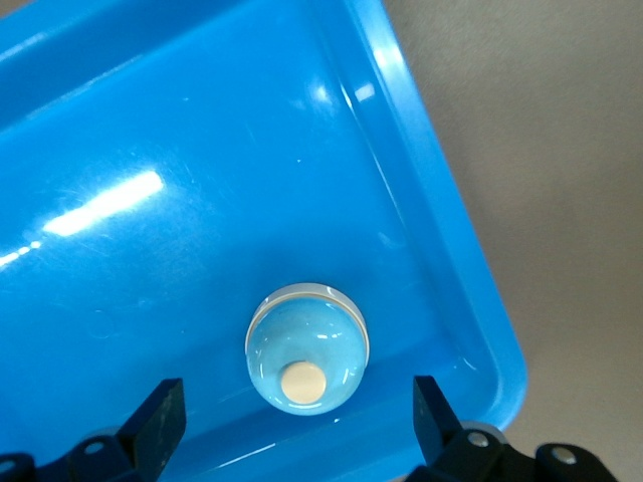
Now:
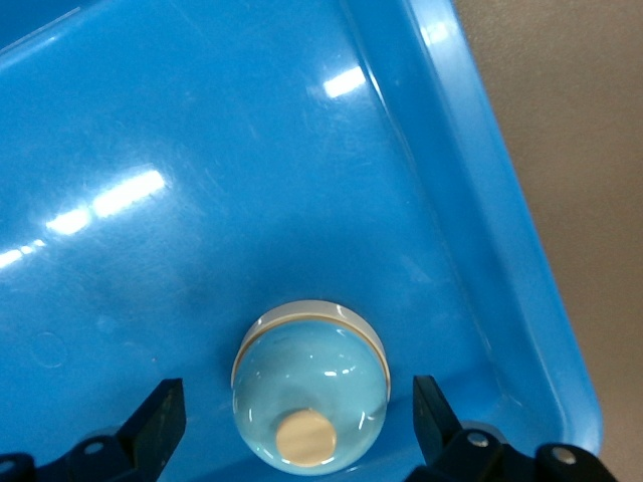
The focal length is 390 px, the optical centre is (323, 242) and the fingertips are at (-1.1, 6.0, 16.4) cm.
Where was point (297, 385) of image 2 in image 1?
[296, 344]
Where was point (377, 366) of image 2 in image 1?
[358, 332]
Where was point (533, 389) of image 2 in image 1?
[479, 354]
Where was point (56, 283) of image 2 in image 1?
[106, 271]
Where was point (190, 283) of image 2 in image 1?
[212, 270]
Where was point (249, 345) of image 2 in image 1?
[259, 319]
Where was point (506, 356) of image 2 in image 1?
[459, 327]
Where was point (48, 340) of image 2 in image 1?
[100, 317]
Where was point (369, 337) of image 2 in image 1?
[352, 311]
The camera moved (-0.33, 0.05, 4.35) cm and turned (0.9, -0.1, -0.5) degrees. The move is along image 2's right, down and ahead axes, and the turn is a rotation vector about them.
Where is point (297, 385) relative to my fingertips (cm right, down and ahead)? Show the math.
Same point in image 1: (296, 344)
Lens distortion: small
With the camera's turn undone = (296, 344) rotated by (-0.9, 0.1, 0.5) degrees = (296, 350)
Shift in y = 350 − 385 = -35 px
Pixels from centre = 350 − 242 = 108 px
Depth = (focal length × move down − pixels from centre × move ahead) ÷ shift = (390 × 0.05 − 108 × 4.35) ÷ (-35) = (19.5 − 469.8) ÷ (-35) = -450.3 ÷ (-35) = 12.9 cm
Right of the camera = (x − centre x) × depth ÷ focal length = (297 − 323) × 12.9 ÷ 390 = -0.9 cm
Down from the camera = (y − centre y) × depth ÷ focal length = (385 − 242) × 12.9 ÷ 390 = 4.7 cm
Offset = (right, down, depth) − fingertips = (-0.9, 4.7, 12.9) − (-1.1, 6.0, 16.4) = (0.2, -1.3, -3.5) cm
Is that point where the fingertips would close? maybe
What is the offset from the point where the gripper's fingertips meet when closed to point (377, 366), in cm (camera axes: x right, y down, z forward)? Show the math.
Same point in image 1: (358, 332)
Lens distortion: small
With the camera's turn undone = (358, 332) rotated by (-0.9, 0.1, 0.5) degrees = (358, 339)
Shift in y = 339 − 366 = -27 px
Pixels from centre = 339 − 242 = 97 px
Depth = (focal length × move down − pixels from centre × move ahead) ÷ shift = (390 × 0.05 − 97 × 4.35) ÷ (-27) = (19.5 − 421.95) ÷ (-27) = -402.45 ÷ (-27) = 14.9 cm
Right of the camera = (x − centre x) × depth ÷ focal length = (377 − 323) × 14.9 ÷ 390 = 2.1 cm
Down from the camera = (y − centre y) × depth ÷ focal length = (366 − 242) × 14.9 ÷ 390 = 4.7 cm
Offset = (right, down, depth) − fingertips = (2.1, 4.7, 14.9) − (-1.1, 6.0, 16.4) = (3.2, -1.3, -1.5) cm
Is that point where the fingertips would close? maybe
